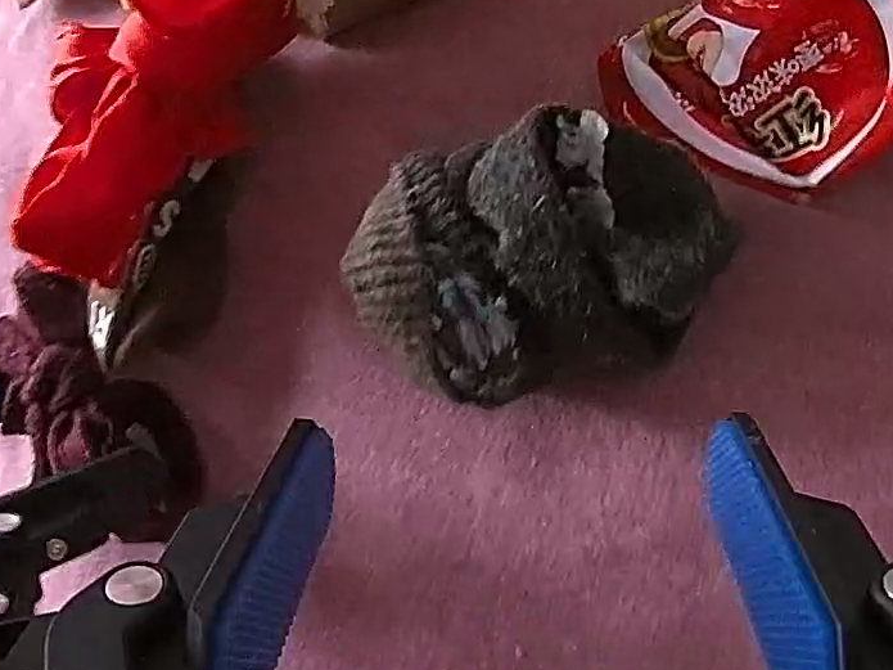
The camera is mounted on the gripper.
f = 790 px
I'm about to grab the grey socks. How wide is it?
Approximately 0.049 m.

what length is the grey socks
Around 0.072 m, longest side.

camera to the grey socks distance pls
It's 0.142 m away.

